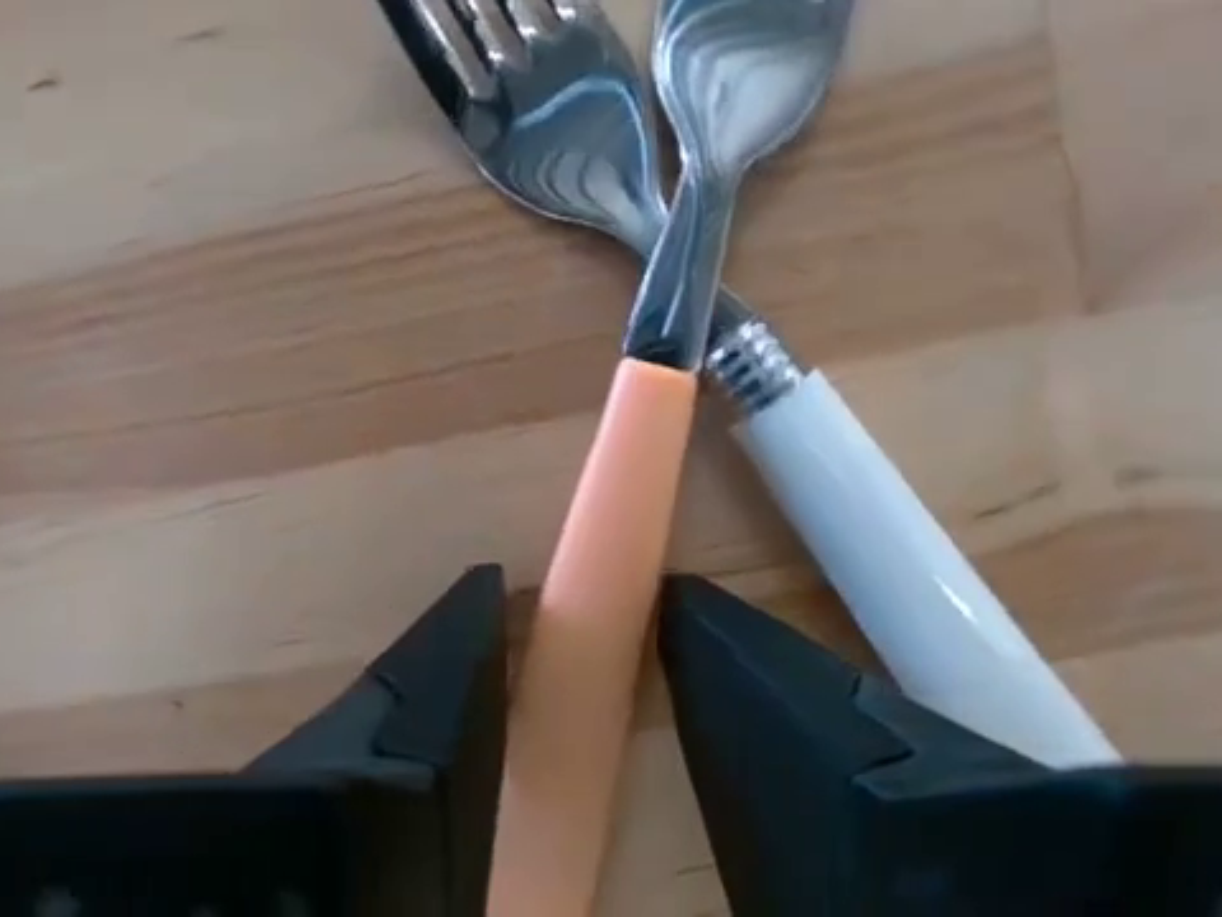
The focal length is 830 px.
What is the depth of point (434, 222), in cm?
11.1
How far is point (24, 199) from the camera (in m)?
0.113
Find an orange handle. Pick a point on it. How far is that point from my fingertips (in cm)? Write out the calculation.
Where the fingertips would meet: pixel (609, 599), depth ≈ 10.9 cm
Orange handle: pixel (579, 673), depth ≈ 10.4 cm
Ahead = object depth - fingertip depth = 10.4 - 10.9 = -0.5 cm
Right of the fingertips ≈ -0.4 cm
Down from the fingertips ≈ 0.9 cm
Total distance = sqrt(ahead^2 + right^2 + down^2) = sqrt((-0.5)^2 + (-0.4)^2 + 0.9^2) = 1.1 cm
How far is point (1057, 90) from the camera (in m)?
0.106
